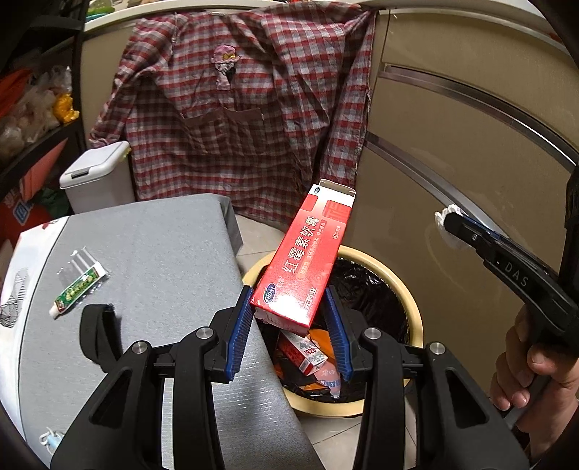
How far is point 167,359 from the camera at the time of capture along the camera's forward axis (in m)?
0.064

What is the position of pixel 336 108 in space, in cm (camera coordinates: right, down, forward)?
(11.7, -32.3, 49.1)

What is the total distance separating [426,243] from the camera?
350mm

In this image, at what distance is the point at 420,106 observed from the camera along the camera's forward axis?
29.9 cm

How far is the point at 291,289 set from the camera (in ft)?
0.368

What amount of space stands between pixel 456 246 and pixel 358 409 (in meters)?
0.200

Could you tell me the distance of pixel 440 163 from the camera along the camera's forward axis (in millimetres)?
296

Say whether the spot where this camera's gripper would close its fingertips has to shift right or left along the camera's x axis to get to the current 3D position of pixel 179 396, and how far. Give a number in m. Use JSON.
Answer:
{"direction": "left", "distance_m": 0.031}

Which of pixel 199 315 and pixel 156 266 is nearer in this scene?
pixel 199 315

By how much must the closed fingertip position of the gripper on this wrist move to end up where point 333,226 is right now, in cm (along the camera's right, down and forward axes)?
(2.8, -4.1, 0.9)

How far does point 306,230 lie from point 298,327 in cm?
6.0

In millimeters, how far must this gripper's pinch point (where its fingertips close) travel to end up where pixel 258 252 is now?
629

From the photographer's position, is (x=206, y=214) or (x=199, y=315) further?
(x=206, y=214)

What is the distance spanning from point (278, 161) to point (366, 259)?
451 millimetres

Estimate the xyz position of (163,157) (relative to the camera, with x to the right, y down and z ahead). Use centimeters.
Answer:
(-44.8, -27.8, 66.1)

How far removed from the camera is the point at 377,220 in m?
0.468

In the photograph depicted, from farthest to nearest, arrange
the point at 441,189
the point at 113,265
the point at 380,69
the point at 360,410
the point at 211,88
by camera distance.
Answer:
the point at 211,88, the point at 380,69, the point at 441,189, the point at 113,265, the point at 360,410

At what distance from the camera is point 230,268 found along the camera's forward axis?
0.926 feet

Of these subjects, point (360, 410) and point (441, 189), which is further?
point (441, 189)

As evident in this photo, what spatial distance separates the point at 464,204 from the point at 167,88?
0.784 meters

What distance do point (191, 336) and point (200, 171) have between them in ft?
2.580

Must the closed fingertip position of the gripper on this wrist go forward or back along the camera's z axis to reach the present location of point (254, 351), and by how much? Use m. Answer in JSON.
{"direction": "forward", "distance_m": 0.073}

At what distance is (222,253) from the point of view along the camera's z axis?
0.982 ft

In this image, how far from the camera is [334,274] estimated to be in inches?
15.52

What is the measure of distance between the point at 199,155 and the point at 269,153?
0.857ft

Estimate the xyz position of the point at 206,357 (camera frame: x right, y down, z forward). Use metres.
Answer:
(-0.029, 0.043, 0.066)

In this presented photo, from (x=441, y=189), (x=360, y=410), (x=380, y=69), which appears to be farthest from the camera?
(x=380, y=69)
